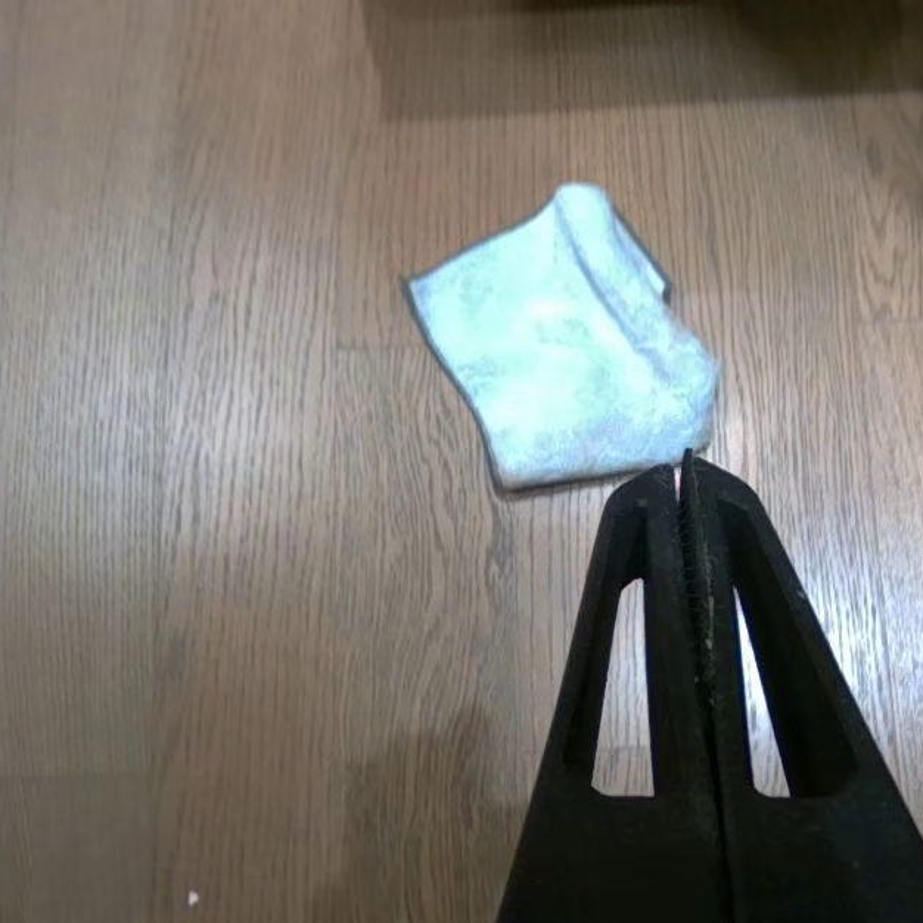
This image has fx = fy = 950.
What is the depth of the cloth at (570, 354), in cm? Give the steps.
Real span ≈ 15.6 cm
Edge pixels: (473, 412), (666, 297)
Apparent span = sqrt((666 - 473)^2 + (412 - 297)^2) = 225 px
Distance from the camera = focal length * real span / apparent span = 950 * 15.6 / 225 = 65.9 cm
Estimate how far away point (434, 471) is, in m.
0.670
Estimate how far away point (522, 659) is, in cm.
64.4
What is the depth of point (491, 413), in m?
0.666
